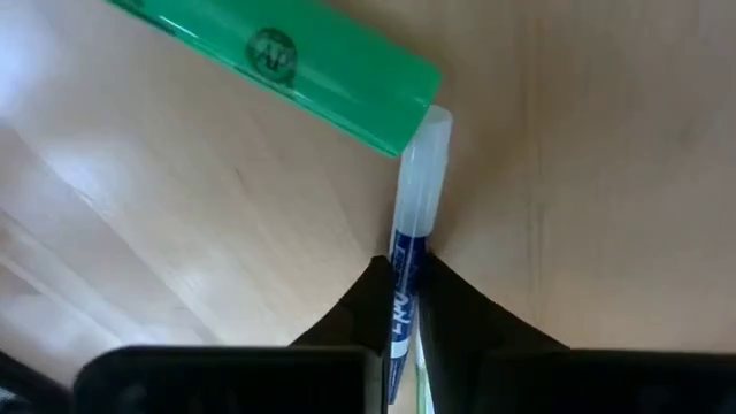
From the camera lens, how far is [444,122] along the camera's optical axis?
84 mm

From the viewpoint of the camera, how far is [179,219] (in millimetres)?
118

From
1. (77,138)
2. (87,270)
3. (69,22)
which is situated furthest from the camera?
(87,270)

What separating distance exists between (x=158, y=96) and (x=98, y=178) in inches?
1.76

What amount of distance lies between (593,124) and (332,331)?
0.221 ft

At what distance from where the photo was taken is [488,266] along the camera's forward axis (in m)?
0.109

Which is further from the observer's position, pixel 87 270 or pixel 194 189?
pixel 87 270

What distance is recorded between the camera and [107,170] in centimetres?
11.1

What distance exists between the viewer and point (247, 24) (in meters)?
0.072

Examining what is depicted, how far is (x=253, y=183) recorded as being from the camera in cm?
10.2

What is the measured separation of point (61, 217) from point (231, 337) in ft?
0.262

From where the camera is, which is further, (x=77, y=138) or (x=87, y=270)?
(x=87, y=270)

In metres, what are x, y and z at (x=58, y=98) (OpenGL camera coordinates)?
(-0.083, 0.030, -0.097)

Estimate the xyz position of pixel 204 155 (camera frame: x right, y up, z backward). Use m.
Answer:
(-0.045, 0.015, -0.099)

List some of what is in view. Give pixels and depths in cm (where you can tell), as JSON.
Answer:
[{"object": "clear cap", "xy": [423, 175]}, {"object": "fat green marker", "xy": [288, 58], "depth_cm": 7.5}]

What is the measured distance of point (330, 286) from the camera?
126 millimetres

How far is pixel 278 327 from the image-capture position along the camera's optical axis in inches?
5.90
